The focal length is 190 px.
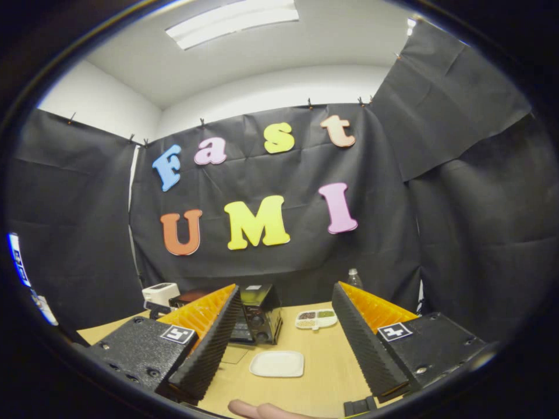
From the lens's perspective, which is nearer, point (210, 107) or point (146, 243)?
point (146, 243)

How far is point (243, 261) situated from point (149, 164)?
1.13 m

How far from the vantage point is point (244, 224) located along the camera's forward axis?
1.04 m

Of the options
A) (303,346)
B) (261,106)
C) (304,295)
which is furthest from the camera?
(261,106)

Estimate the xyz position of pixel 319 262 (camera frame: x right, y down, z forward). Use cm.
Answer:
(21.3, 31.5, 93.0)

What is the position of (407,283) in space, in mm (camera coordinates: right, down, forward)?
(752, 492, 823)

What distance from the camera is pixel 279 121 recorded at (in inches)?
47.03

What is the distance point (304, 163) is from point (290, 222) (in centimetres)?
41.9

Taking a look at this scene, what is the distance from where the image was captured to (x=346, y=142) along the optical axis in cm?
108.2

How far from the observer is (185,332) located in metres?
0.06

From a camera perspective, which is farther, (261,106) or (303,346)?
(261,106)

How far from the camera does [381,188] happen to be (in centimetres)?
98.8

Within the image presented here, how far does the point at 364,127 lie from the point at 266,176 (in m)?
0.78

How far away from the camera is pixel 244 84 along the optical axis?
1.71m

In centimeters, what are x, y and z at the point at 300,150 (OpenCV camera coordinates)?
(12.9, -42.5, 112.1)

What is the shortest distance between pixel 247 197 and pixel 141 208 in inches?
32.48

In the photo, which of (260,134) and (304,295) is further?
(260,134)

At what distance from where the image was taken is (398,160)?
958 mm

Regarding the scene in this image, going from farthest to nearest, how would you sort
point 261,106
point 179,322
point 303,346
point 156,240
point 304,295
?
point 261,106, point 156,240, point 304,295, point 303,346, point 179,322

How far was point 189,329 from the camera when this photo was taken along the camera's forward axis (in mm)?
68

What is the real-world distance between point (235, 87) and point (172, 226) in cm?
189.6

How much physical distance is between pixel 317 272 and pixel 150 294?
88.9 cm

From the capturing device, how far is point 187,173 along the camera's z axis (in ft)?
3.77
